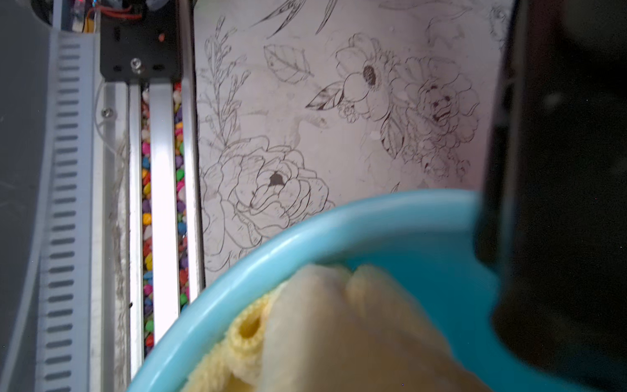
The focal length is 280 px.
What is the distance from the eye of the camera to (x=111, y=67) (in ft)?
0.883

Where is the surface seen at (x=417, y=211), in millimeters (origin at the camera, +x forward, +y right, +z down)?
(89, 32, 5)

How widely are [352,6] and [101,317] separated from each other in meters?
0.390

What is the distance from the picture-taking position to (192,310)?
0.080 m

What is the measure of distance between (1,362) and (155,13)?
31.6 centimetres

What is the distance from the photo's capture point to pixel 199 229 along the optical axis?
25.8 centimetres

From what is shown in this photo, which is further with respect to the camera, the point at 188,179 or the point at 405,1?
the point at 405,1

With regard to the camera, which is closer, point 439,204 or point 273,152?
point 439,204

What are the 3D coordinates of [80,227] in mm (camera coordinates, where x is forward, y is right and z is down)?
(242, -205, 26)

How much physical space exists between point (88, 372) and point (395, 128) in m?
0.351

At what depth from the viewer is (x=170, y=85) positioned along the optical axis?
0.926ft

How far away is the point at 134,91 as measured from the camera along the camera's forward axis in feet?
0.904

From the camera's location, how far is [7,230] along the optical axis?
232 mm

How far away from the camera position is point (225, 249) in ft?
0.844

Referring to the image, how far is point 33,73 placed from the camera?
0.261 metres

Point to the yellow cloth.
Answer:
[347, 368]

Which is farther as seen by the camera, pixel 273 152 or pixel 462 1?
pixel 462 1

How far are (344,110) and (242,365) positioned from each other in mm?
271
